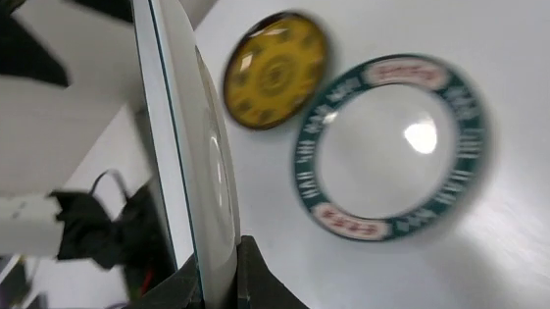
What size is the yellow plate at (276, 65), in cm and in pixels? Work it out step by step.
True span ≈ 14.4 cm
Edge pixels: (239, 123), (308, 19)
Span in pixels = √((308 − 239)² + (123 − 19)²) = 125 px
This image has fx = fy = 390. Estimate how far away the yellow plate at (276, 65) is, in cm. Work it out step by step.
Distance from the camera = focal length × true span ÷ span in pixels = 390 × 14.4 ÷ 125 = 44.9 cm
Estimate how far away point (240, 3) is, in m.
0.563
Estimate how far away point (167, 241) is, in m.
0.542
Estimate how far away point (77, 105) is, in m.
0.671
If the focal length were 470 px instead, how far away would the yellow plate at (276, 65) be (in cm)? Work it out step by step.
Distance from the camera = focal length × true span ÷ span in pixels = 470 × 14.4 ÷ 125 = 54.1 cm
